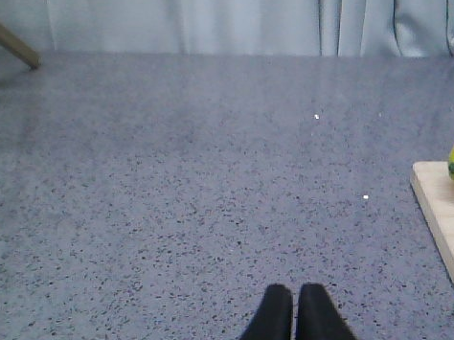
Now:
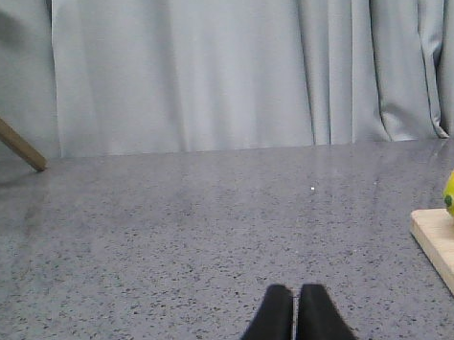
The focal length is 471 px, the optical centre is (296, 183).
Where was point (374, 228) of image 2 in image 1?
[375, 173]
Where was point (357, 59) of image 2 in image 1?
out of view
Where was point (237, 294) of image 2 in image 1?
[239, 244]
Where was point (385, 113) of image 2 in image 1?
[399, 24]
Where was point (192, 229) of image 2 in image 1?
[194, 160]
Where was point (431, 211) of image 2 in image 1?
[434, 164]
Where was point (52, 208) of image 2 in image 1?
[51, 120]
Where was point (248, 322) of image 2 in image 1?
[250, 277]
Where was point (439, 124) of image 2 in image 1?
[453, 42]
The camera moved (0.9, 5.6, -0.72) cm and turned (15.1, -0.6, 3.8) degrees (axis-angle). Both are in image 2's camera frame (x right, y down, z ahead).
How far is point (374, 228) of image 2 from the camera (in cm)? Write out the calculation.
In image 1: (375, 173)
Lens distortion: small
Corrected for the turn = (375, 173) rotated by (-15.1, 0.6, -3.8) degrees = (386, 294)
Disparity in y = 294 − 228 = 66 px
Pixels from centre = 294 − 183 = 111 px
Depth = (focal length × move down − pixels from centre × move ahead) / disparity = (471 × 5.6 − 111 × (-0.72)) / 66 = (2637.6 − (-79.92)) / 66 = 2717.52 / 66 = 41.2 cm
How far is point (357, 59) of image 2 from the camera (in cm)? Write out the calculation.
In image 1: out of view, so can't triangulate
Depth ≈ 67.2 cm
